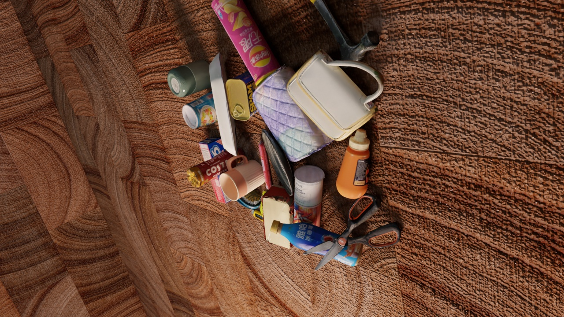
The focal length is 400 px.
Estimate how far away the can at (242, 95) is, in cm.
97.3
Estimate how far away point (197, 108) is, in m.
1.077
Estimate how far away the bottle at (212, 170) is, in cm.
113.6
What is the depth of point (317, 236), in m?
0.928
